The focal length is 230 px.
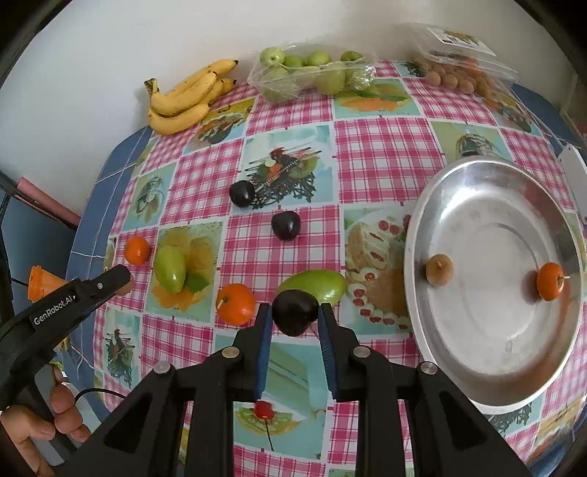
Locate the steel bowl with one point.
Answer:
[488, 389]

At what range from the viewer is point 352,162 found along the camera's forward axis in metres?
0.224

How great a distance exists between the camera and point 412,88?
24.0cm

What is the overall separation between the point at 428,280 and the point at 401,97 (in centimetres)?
25.6

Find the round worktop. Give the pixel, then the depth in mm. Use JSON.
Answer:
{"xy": [381, 146], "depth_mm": 219}

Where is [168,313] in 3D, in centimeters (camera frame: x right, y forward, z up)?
(-14.8, 23.4, -7.4)

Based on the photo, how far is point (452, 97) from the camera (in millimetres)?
213

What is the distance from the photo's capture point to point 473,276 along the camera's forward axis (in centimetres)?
15.3

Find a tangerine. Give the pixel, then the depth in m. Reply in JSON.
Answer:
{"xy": [235, 304], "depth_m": 0.181}

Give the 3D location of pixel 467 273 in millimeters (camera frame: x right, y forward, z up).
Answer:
(156, 156, -19)

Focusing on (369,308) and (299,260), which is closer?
(369,308)

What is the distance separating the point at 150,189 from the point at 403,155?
386mm

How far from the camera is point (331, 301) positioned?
0.167 meters

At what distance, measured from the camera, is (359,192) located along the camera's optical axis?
0.211 m

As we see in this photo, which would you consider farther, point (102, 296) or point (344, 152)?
point (344, 152)

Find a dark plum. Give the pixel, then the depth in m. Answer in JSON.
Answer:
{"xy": [295, 316], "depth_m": 0.123}

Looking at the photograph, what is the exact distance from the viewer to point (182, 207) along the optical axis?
11.07 inches

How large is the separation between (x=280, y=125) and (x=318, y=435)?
14.08 inches

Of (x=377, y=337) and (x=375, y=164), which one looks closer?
(x=377, y=337)

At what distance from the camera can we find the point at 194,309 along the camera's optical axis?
0.225 metres
